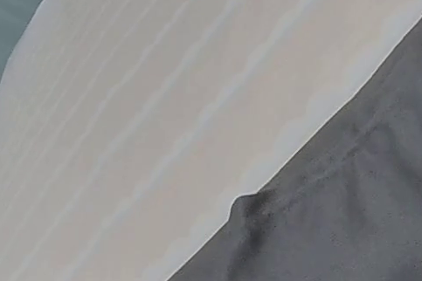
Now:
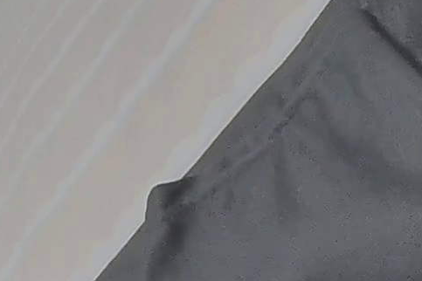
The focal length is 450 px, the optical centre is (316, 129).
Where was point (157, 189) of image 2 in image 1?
[240, 200]
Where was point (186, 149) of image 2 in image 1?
[262, 163]
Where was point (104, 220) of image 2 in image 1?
[181, 220]
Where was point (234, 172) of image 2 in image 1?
[306, 189]
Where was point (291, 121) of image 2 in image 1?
[360, 149]
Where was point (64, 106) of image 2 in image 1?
[143, 111]
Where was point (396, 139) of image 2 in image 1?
out of view
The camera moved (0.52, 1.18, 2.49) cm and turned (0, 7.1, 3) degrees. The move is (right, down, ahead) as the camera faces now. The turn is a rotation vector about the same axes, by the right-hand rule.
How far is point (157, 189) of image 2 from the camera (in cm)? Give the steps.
Same point in image 1: (240, 200)
Lens distortion: too large to triangulate
Estimated depth ~ 21.0 cm
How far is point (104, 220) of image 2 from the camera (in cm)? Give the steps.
Same point in image 1: (181, 220)
Lens distortion: too large to triangulate
Estimated depth ~ 25.3 cm
